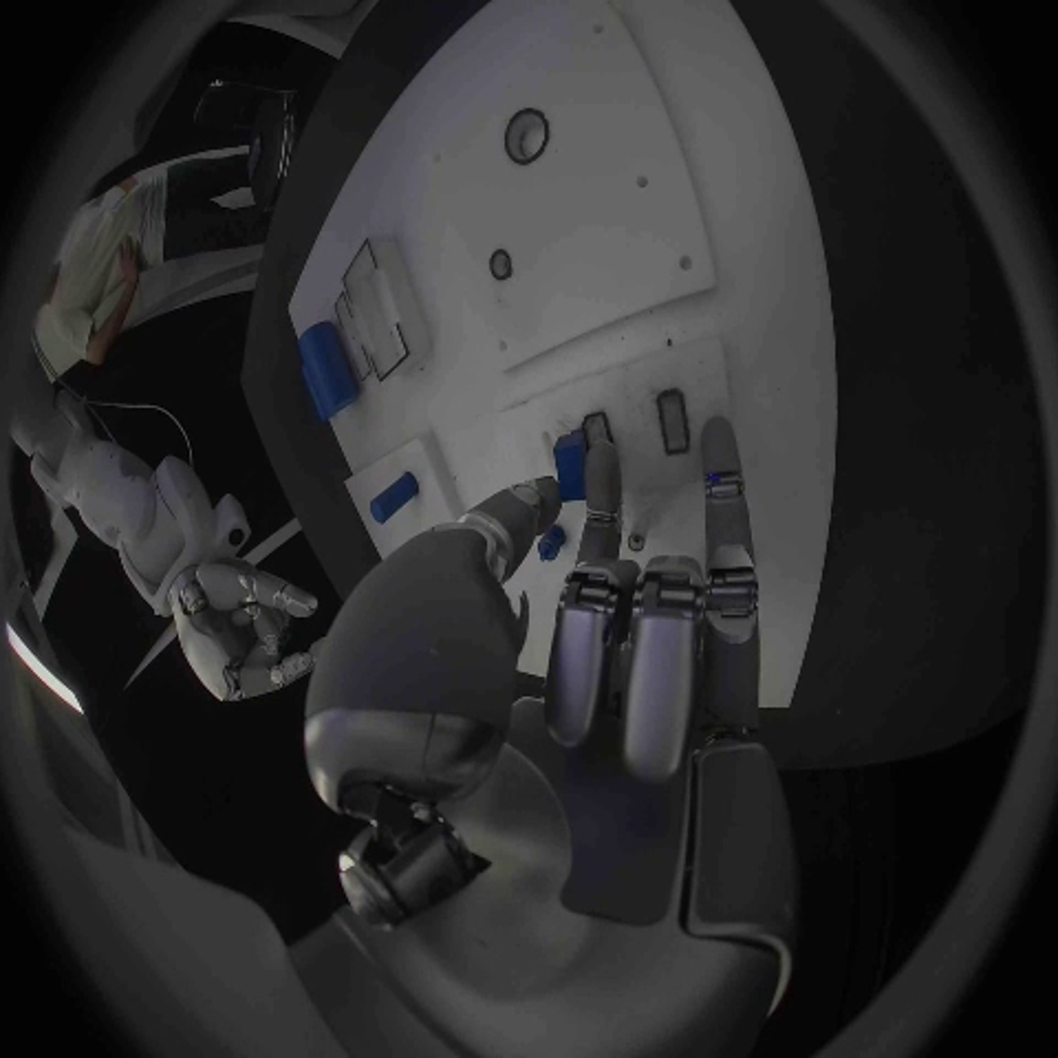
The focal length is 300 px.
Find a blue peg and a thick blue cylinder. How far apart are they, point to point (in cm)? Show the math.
Blue peg: at (393, 497), depth ≈ 20.4 cm
Thick blue cylinder: at (327, 366), depth ≈ 19.4 cm
Gap in the image plane ≈ 10.7 cm
Depth gap = 20.4 - 19.4 = 1.0 cm
Distance = √(gap in the image plane² + depth gap²) = √(10.7² + 1.0²) = 10.7 cm
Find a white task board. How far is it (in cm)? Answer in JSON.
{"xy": [598, 221], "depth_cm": 9.6}
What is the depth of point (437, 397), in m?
0.191
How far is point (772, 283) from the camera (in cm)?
8.1
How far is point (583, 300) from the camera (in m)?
0.115
